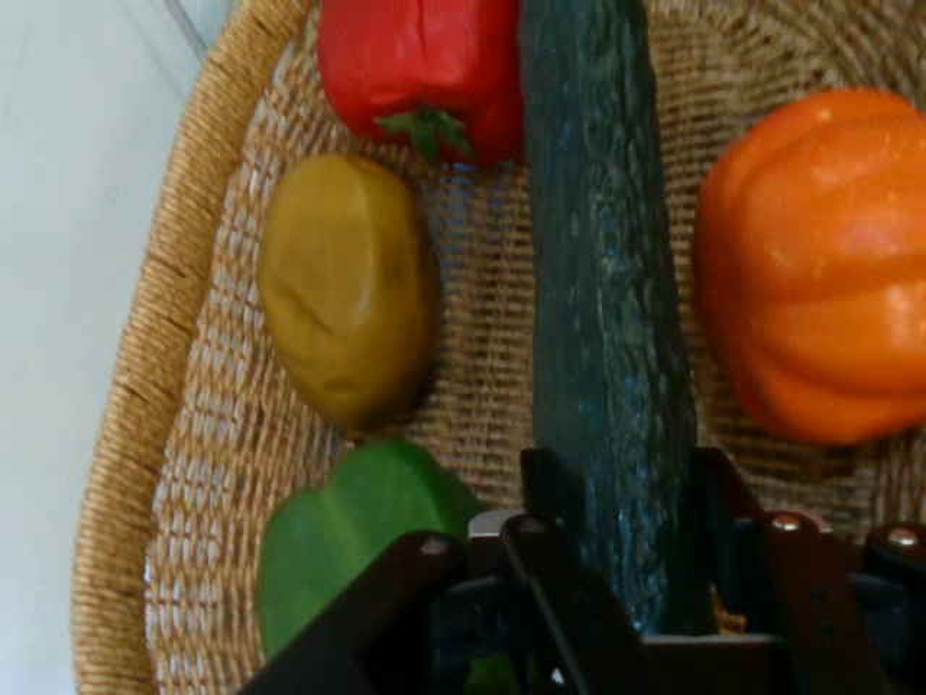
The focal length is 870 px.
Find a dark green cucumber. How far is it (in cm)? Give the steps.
Position in the image: (601, 290)
Endpoints: (536, 321), (677, 310)
Apparent size = √((677 - 536)² + (321 - 310)²) = 141 px
Real size ≈ 3.1 cm
Distance = focal length · real size / apparent size = 870 · 3.1 / 141 = 19.1 cm
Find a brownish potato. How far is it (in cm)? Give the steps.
Position in the image: (349, 283)
Endpoints: (315, 156), (384, 423)
Apparent size = √((384 - 315)² + (423 - 156)²) = 276 px
Real size ≈ 8.9 cm
Distance = focal length · real size / apparent size = 870 · 8.9 / 276 = 28.1 cm
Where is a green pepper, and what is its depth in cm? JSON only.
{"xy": [355, 543], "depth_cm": 23.2}
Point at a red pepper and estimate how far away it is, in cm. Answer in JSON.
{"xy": [421, 65], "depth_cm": 26.8}
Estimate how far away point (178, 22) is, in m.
0.470
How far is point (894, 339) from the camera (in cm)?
18.0
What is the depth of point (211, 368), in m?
0.303
